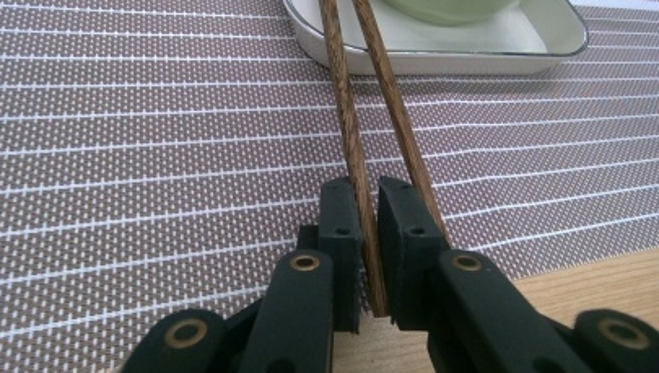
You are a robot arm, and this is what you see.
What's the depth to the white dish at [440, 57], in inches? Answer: Depth: 6 inches.
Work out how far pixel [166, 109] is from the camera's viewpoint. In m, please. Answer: Approximately 0.12 metres.
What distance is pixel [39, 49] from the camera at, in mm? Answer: Somewhere near 120 millimetres.
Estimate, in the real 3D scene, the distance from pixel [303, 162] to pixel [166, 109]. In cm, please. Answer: My estimate is 5 centimetres.
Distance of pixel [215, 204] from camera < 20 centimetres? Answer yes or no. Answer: yes
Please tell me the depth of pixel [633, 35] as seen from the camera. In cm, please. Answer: The camera is 22 centimetres from pixel [633, 35].
